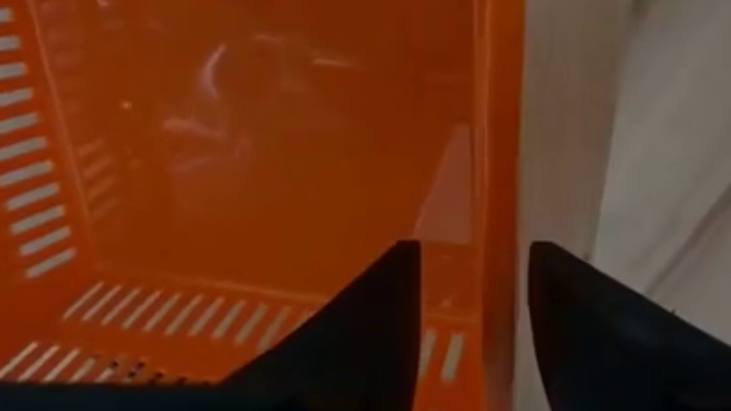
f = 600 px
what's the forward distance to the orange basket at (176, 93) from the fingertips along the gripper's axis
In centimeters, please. About 15.8 cm
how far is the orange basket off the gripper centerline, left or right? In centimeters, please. Left 12.1 cm
